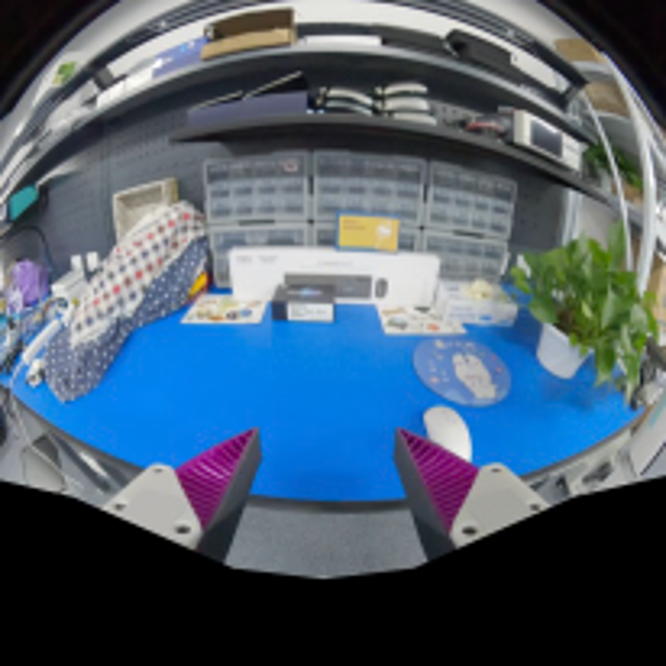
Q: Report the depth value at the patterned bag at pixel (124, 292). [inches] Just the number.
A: 21.6
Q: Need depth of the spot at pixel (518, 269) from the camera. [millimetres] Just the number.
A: 498
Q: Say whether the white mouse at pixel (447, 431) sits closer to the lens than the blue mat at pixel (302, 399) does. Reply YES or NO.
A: YES.
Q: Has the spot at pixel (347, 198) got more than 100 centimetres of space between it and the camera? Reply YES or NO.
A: NO.
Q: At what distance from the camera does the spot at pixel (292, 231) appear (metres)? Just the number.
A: 0.693
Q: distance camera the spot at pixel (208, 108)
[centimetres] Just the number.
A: 45.3
